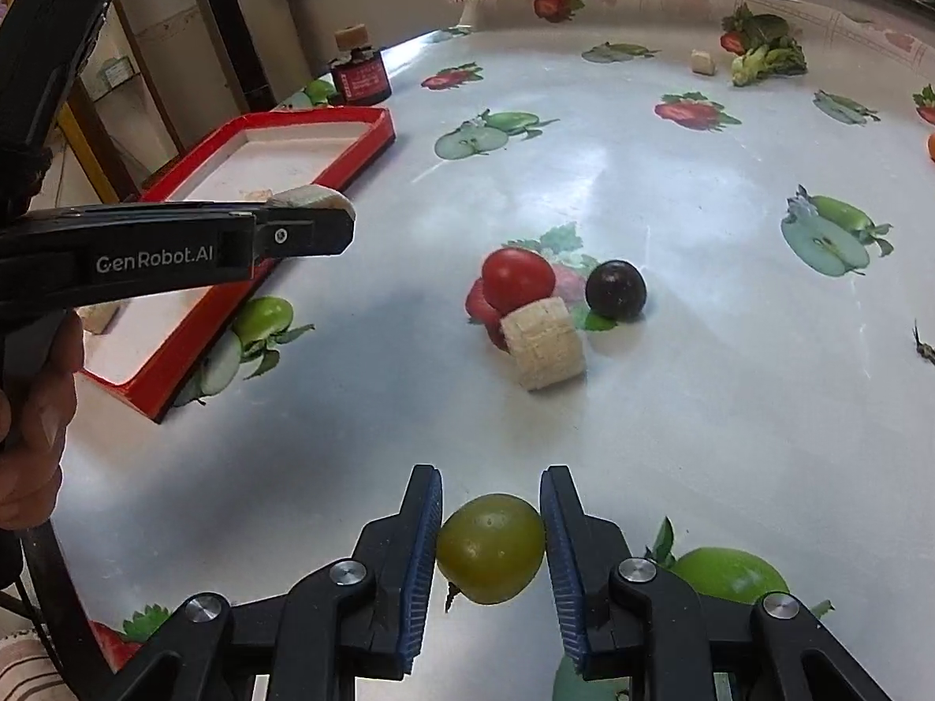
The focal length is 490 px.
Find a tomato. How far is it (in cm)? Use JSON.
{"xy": [515, 277], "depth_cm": 21.9}
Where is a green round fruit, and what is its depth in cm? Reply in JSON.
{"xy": [489, 550], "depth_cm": 10.3}
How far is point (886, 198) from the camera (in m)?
0.25
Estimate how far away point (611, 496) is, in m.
0.17
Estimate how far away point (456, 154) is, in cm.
34.9
